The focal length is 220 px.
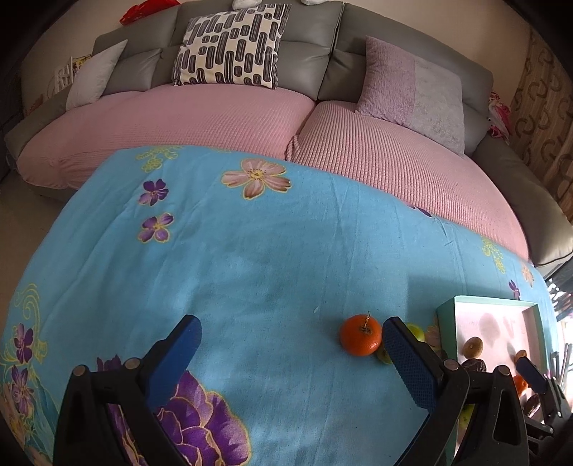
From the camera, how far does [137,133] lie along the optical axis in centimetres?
34.9

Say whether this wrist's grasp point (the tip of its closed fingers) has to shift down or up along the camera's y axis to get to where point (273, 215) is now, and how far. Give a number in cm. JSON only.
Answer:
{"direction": "up", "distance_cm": 7.6}

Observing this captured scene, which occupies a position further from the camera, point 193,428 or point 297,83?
point 297,83

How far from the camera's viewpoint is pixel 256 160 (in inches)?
11.58

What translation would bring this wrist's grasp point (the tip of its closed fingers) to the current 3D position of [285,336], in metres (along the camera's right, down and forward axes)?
(-0.004, 0.034, 0.042)

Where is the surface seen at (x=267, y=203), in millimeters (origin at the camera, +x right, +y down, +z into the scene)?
(-26, -57, 250)

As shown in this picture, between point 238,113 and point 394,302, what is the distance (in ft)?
1.555

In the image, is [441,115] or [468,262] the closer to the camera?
[468,262]

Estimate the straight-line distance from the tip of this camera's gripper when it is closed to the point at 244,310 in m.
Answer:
0.064

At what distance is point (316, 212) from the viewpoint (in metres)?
0.254

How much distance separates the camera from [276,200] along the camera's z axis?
0.839 feet

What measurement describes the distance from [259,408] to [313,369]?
0.054m

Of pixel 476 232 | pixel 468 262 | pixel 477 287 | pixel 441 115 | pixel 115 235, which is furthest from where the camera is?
pixel 441 115

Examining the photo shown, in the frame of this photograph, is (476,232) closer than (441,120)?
Yes

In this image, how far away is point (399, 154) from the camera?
0.402 m

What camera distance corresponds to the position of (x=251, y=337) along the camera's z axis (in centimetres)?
16.8

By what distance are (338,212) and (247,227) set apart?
110 millimetres

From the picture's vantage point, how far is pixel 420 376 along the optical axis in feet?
0.220

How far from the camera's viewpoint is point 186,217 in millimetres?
221

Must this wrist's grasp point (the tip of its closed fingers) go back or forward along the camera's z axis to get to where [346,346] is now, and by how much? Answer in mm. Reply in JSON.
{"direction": "forward", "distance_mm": 33}

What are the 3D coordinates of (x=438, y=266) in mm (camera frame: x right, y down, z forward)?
(195, 18, 242)

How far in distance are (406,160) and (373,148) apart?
0.076 meters

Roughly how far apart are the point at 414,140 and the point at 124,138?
73.1 cm

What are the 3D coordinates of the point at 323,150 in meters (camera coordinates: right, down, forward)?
(0.062, -0.190, 0.375)

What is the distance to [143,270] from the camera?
17.8cm

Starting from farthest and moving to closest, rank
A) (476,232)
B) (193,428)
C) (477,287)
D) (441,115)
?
(441,115), (476,232), (477,287), (193,428)

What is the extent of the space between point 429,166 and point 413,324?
0.409 metres
